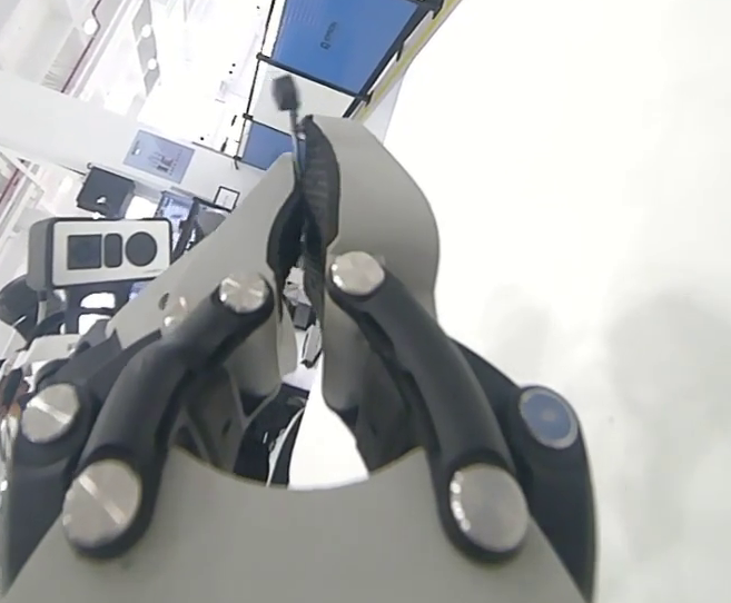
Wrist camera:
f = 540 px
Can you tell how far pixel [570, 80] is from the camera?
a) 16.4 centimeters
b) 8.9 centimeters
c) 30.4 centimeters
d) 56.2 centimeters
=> c)
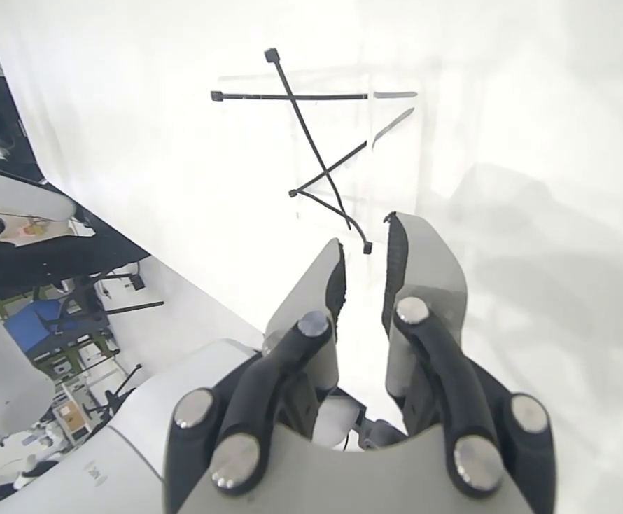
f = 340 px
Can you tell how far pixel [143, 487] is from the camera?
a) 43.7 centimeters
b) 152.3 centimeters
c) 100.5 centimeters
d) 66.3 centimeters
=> a)
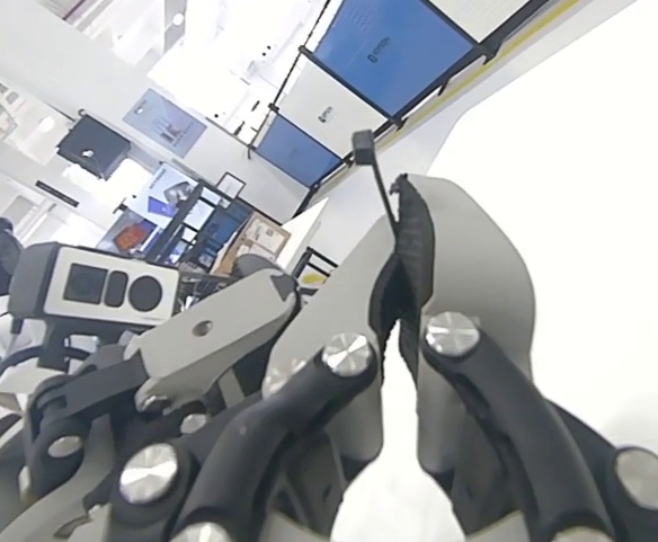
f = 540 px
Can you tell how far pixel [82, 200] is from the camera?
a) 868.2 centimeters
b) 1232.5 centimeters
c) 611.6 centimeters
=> c)
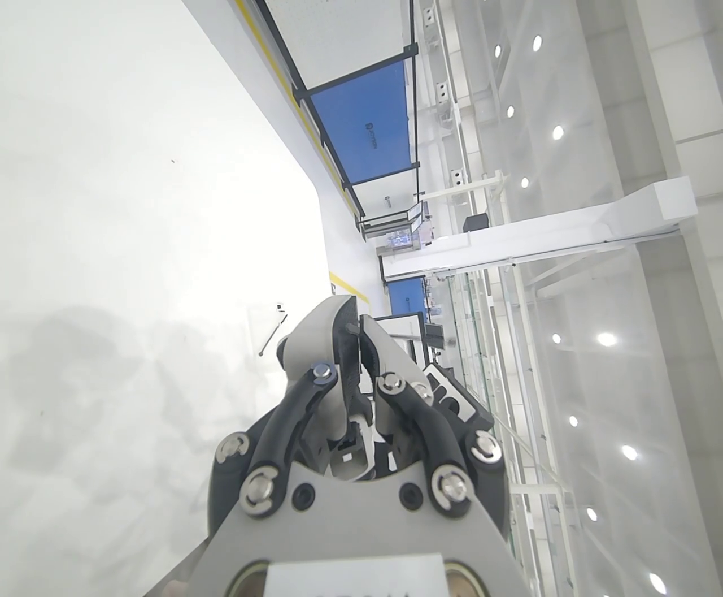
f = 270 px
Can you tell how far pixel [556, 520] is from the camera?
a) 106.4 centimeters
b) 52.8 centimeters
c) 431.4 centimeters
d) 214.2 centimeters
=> c)
